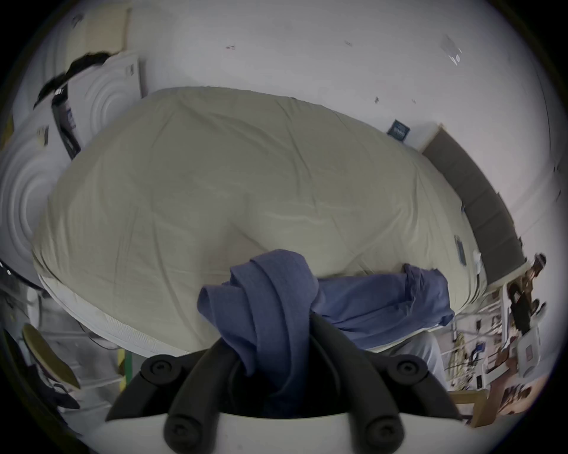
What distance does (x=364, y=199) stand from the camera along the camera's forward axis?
0.440 metres

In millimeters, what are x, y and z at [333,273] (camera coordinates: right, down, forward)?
(96, 89, 310)

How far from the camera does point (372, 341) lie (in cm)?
22.6

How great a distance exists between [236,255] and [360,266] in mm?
253

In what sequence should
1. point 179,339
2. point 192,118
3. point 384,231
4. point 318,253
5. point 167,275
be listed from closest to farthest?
point 179,339 < point 167,275 < point 318,253 < point 384,231 < point 192,118

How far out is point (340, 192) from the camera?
426 mm

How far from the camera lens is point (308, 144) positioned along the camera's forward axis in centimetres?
51.8

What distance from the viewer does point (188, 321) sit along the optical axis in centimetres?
21.6

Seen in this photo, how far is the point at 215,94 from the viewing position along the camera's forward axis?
65.3 centimetres

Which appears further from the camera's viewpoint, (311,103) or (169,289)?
(311,103)

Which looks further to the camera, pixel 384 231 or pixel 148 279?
pixel 384 231

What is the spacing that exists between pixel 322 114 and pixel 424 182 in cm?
64.1

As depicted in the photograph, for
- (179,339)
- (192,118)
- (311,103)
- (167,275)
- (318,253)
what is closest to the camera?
(179,339)

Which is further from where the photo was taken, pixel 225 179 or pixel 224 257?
pixel 225 179

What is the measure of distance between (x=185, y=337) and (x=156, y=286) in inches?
3.92

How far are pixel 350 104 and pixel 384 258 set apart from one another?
1069mm

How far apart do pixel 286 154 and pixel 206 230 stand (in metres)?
0.311

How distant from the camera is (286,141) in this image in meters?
0.496

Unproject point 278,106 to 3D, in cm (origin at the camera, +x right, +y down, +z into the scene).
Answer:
(-2.7, -59.2, 68.0)

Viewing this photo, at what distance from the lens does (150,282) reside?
0.226m

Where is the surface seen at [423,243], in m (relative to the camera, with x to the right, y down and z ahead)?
(0.450, 0.052, 0.422)

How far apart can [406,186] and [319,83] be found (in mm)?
810

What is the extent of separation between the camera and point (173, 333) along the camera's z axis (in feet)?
0.655
